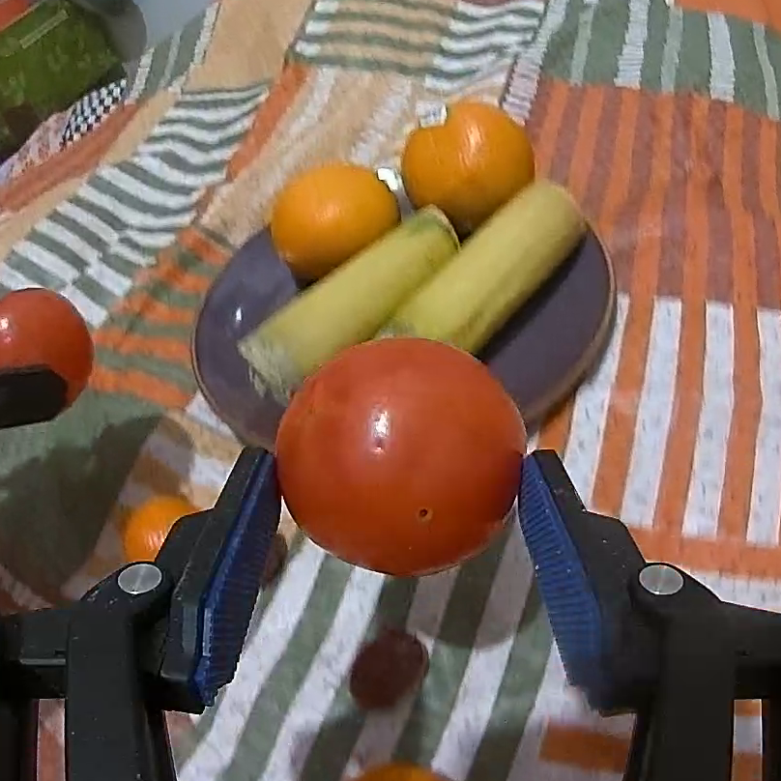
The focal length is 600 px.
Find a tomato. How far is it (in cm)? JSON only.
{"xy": [403, 441], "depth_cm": 10.7}
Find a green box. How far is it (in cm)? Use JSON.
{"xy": [54, 52], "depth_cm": 126.0}
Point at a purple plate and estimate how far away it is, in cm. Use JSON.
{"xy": [543, 354], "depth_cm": 22.8}
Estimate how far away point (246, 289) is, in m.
0.296
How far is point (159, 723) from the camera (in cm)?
5.6
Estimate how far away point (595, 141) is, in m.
0.337
